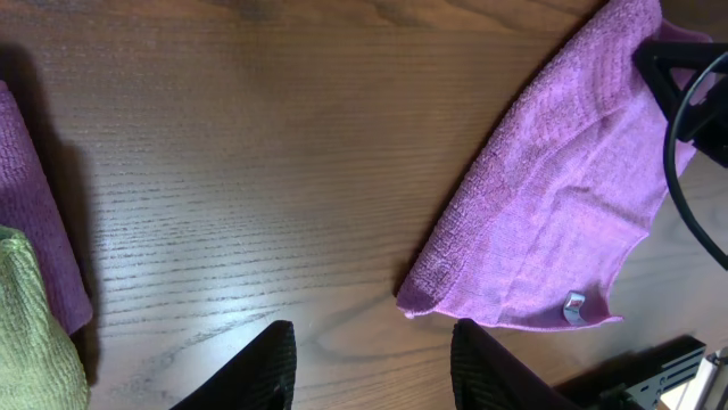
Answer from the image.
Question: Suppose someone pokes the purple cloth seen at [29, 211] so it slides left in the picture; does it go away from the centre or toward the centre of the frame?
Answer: away from the centre

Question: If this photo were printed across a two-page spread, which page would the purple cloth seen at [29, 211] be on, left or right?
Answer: left

